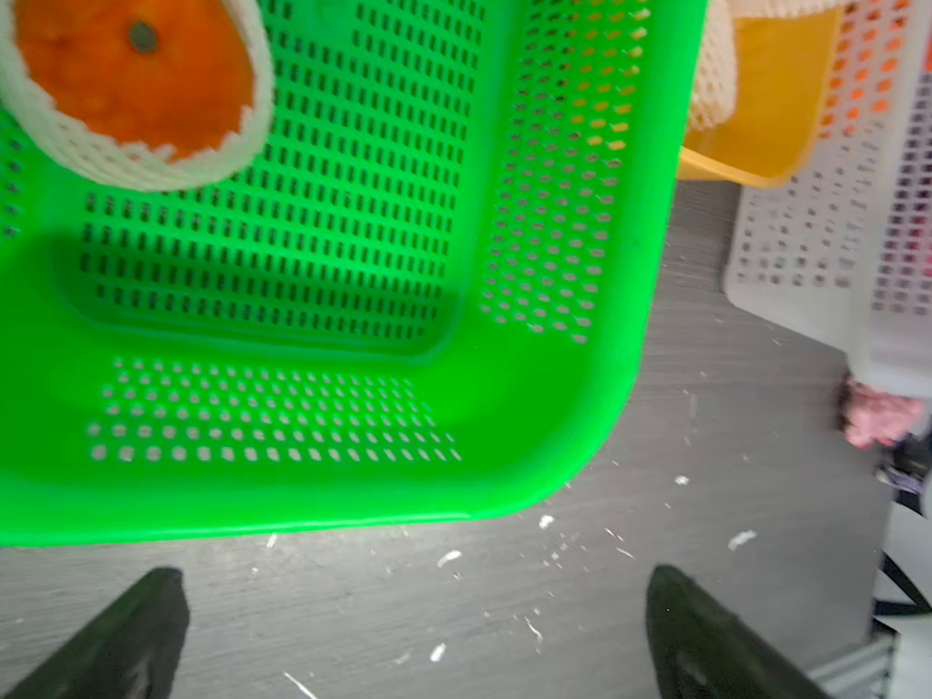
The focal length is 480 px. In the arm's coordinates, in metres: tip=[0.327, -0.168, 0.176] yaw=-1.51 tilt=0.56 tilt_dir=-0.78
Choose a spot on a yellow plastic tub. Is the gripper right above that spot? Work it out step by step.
Yellow plastic tub: at (754, 148)
Spot straight below the gripper: (317, 474)
Offset right in the picture: about 0.293 m
Offset up in the picture: about 0.133 m
Picture right, in the arm's axes = (cos(yaw), sin(yaw)) = (cos(-1.51), sin(-1.51)) = (0.061, -0.998)
Picture up, in the arm's axes = (-sin(yaw), cos(yaw)) = (0.998, 0.061)
Move = offset right * picture right + offset up * picture up = 0.293 * (0.061, -0.998) + 0.133 * (0.998, 0.061) = (0.151, -0.284) m
Target = tip + move = (0.327, -0.168) + (0.151, -0.284) = (0.478, -0.452) m
Length of the move = sqrt(0.151^2 + (-0.284)^2) = 0.322 m
Lined up (within 0.02 m)? 0.322 >= 0.02, so no
